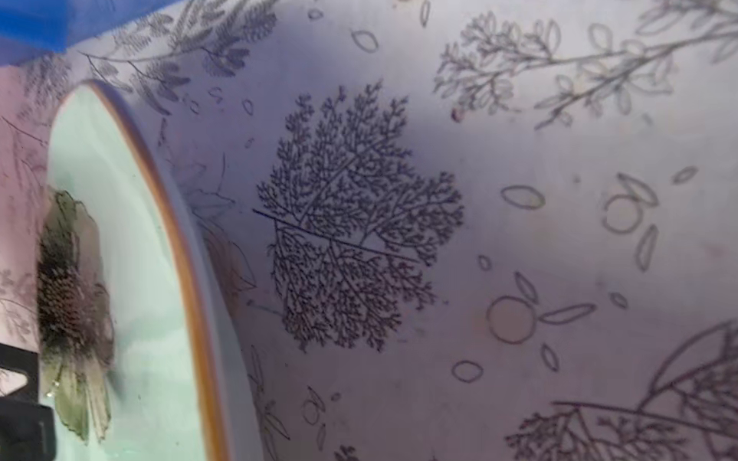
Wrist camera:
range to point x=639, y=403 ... 10 cm
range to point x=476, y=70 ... 12 cm
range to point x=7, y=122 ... 25 cm
